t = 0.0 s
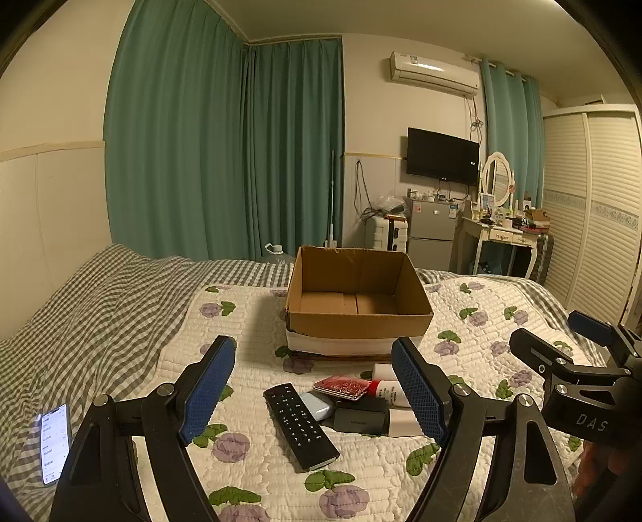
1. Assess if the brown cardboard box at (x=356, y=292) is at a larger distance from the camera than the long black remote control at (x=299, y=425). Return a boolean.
True
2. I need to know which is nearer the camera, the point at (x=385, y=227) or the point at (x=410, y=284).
The point at (x=410, y=284).
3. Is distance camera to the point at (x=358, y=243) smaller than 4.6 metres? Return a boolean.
True
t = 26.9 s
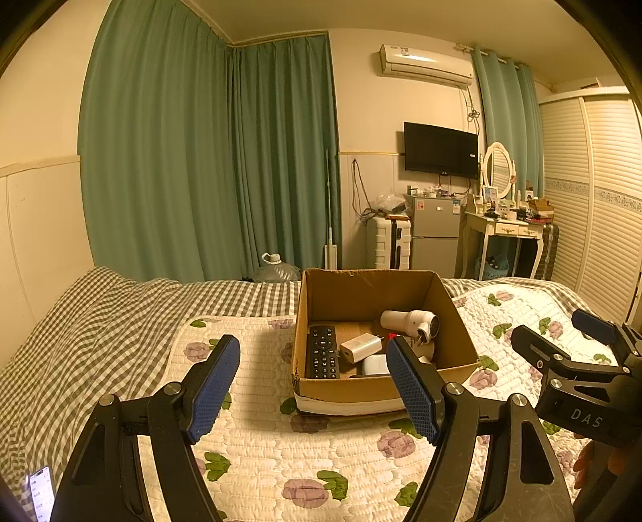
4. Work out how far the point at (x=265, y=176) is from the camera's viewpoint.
Approx. 2.08 metres.
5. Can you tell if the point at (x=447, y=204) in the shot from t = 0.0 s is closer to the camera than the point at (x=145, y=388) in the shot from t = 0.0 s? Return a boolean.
False
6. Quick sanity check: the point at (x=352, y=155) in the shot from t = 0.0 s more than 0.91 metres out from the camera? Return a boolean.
True
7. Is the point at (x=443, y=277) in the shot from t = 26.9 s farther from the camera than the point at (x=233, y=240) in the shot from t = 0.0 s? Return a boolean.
False
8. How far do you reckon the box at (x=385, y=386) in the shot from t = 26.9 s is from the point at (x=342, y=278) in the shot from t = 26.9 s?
Approx. 0.19 metres.
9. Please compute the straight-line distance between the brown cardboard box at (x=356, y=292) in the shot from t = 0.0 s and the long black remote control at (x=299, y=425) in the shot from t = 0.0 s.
Approx. 0.33 metres.
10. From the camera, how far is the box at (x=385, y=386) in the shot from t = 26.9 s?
Approx. 0.23 metres.
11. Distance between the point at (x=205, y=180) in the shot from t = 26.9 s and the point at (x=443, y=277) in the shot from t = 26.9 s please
Approx. 1.93 metres.
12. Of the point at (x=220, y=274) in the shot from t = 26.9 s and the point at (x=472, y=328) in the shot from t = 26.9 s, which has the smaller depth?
The point at (x=472, y=328) in the shot from t = 26.9 s.
